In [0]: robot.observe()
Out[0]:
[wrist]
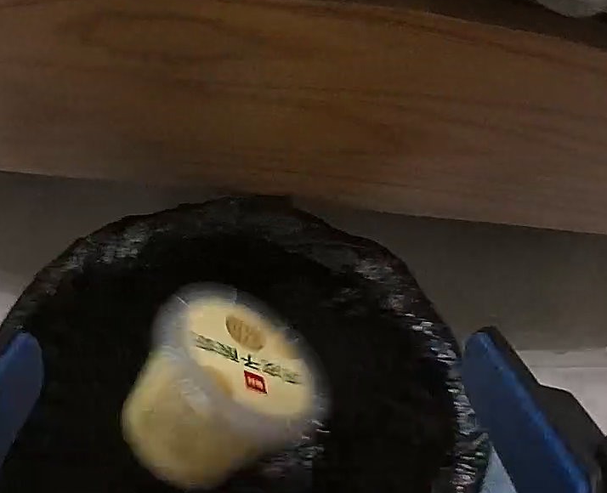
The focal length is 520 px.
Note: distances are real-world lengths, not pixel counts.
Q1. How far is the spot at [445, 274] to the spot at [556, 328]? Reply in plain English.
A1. Between the spot at [445, 274] and the spot at [556, 328], the distance is 148 millimetres.

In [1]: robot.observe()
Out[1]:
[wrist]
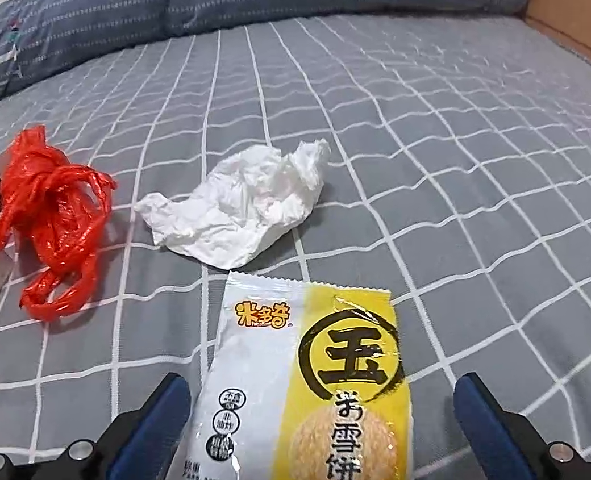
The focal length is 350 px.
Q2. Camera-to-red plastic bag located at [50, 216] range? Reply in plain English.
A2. Measured from the camera, the red plastic bag located at [50, 216] is 170 millimetres away.

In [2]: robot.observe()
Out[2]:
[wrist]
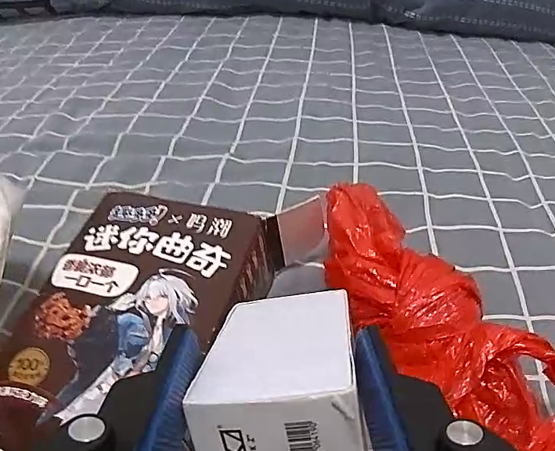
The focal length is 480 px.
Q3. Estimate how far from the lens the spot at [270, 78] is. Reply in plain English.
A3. The distance from the camera to the spot at [270, 78] is 496 millimetres.

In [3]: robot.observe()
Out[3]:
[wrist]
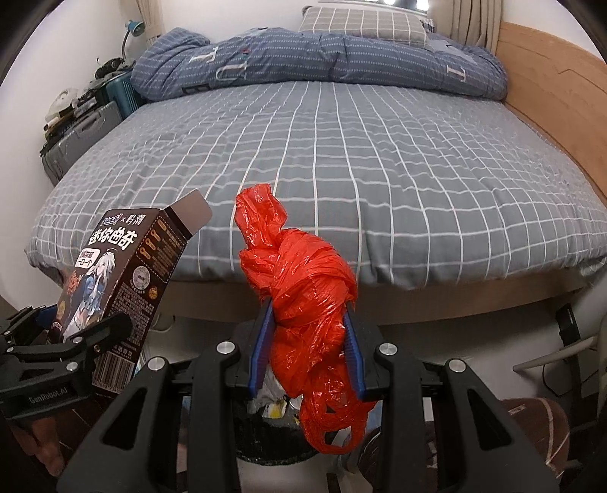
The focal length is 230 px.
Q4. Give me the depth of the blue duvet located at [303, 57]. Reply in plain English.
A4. In camera coordinates, the blue duvet located at [303, 57] has a depth of 676 millimetres.

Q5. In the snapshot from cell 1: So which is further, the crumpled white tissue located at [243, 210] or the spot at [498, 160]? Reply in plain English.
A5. Between the crumpled white tissue located at [243, 210] and the spot at [498, 160], the greater distance from the camera belongs to the spot at [498, 160].

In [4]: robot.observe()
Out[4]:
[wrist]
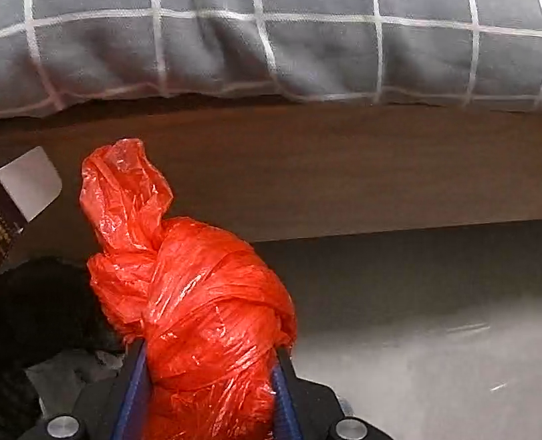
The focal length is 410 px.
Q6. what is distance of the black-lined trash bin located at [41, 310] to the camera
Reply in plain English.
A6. Along the camera's viewing axis, the black-lined trash bin located at [41, 310] is 343 millimetres out.

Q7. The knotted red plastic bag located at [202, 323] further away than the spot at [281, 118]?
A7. No.

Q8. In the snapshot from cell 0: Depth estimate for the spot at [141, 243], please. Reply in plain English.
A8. The spot at [141, 243] is at a depth of 278 millimetres.

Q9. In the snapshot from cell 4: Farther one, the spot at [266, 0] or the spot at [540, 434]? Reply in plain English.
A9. Checking the spot at [266, 0] against the spot at [540, 434], the farther from the camera turns out to be the spot at [540, 434].

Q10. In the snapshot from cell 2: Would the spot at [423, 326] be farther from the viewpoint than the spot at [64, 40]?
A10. No.

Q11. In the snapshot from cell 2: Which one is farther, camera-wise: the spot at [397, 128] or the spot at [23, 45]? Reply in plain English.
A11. Of the spot at [397, 128] and the spot at [23, 45], the one with the larger depth is the spot at [23, 45].

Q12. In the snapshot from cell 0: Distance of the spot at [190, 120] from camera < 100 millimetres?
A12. No.

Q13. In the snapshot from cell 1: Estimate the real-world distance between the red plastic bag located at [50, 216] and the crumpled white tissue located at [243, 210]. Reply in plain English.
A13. Going straight from the red plastic bag located at [50, 216] to the crumpled white tissue located at [243, 210] covers 119 millimetres.

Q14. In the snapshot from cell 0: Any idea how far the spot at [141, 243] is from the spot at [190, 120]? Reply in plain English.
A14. In the real scene, the spot at [141, 243] and the spot at [190, 120] are separated by 98 millimetres, point to point.

